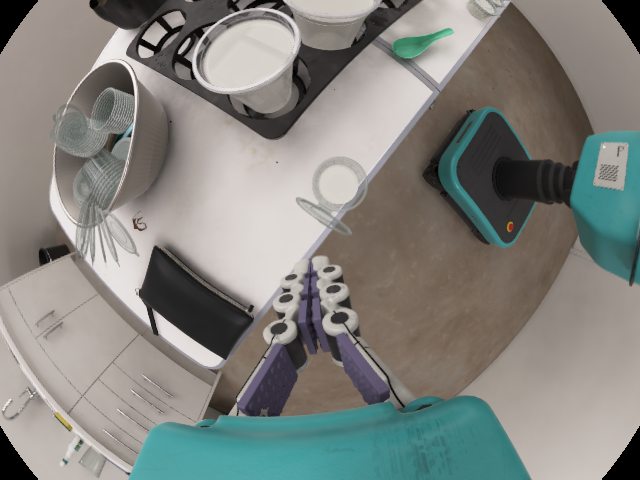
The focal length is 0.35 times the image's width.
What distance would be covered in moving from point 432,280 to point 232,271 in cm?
107.2

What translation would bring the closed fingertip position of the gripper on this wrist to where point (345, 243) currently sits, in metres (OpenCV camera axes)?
(0.119, -0.013, 0.858)

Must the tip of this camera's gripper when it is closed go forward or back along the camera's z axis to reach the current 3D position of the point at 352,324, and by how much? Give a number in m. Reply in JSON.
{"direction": "back", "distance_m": 0.065}

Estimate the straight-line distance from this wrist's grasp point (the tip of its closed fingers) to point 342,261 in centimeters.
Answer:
88.8

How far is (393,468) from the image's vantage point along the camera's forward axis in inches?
0.82

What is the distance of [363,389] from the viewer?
0.062 metres

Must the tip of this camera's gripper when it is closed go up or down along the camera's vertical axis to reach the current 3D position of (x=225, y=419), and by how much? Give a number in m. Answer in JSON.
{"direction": "down", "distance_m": 0.017}

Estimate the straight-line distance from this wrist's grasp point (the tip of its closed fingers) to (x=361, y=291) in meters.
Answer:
0.970

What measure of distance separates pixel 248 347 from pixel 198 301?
3.523ft

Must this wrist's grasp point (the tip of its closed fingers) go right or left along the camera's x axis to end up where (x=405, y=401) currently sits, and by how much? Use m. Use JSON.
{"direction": "right", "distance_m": 0.029}

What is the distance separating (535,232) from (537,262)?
25.5cm

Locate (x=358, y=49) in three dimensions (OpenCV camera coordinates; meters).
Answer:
(0.041, -0.204, 0.175)

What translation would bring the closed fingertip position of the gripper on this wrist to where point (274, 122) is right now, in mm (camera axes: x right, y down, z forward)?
(-41, -144, 49)

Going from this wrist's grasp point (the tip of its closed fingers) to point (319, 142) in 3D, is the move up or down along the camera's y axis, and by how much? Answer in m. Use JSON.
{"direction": "up", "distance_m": 0.144}

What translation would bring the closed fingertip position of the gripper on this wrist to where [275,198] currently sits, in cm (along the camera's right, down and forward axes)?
(-5.0, -7.8, 11.5)

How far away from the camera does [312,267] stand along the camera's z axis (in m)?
0.144

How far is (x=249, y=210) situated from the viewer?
0.265 meters

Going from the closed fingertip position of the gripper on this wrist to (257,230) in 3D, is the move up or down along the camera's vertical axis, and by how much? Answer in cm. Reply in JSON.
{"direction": "up", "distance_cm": 4.0}

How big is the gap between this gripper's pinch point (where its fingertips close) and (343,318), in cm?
6.3

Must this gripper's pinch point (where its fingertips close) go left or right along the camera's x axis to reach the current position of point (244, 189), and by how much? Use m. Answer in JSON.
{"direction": "left", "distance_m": 0.089}
